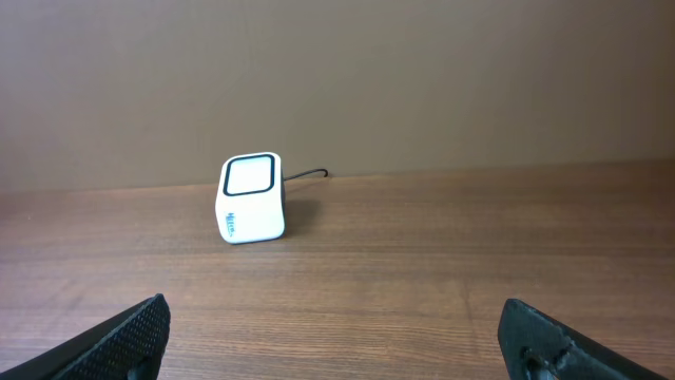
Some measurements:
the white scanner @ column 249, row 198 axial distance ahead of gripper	0.335 m
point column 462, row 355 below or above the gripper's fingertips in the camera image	below
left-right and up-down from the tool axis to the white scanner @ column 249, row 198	0.115 m to the left, then 0.129 m down
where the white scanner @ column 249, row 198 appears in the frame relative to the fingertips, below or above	above
